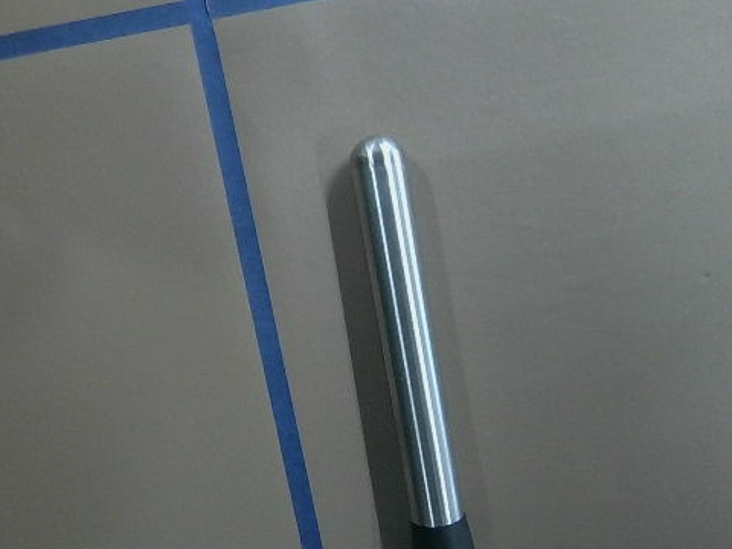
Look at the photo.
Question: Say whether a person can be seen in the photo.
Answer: No person visible

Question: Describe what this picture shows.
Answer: A shiny metal rod with a rounded tip and a black section at its lower end lies on a plain greyish-brown surface marked with blue strips.

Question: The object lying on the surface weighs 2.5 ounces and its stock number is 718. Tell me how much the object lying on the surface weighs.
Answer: It weighs 2.5 ounces.

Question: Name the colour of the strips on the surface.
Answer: The strips are blue.

Question: Tell me the distance between the camera and pixel (597, 81). Roughly is fine.
Answer: 325 millimeters

Question: Where along the depth axis is the steel muddler at (415, 383), counting from the camera? Roughly is fine.
Answer: 313 millimeters

Question: Say the depth of pixel (380, 226). Roughly is fine.
Answer: 307 millimeters

